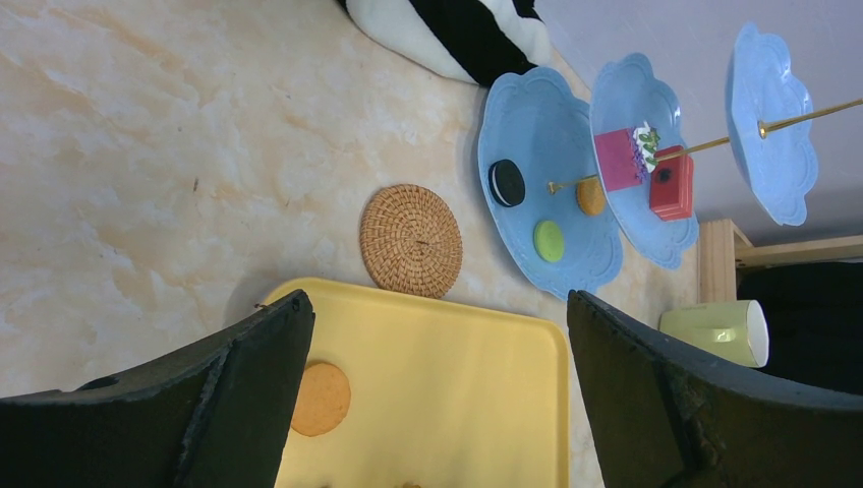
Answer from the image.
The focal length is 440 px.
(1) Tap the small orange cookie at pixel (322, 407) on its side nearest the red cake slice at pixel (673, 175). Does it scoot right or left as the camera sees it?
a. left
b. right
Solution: a. left
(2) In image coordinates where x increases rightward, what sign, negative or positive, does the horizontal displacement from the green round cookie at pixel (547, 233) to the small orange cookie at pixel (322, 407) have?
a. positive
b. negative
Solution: b. negative
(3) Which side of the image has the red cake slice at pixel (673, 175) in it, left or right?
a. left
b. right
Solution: b. right
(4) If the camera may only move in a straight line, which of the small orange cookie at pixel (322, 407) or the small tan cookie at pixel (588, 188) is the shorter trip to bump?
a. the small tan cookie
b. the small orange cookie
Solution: b. the small orange cookie
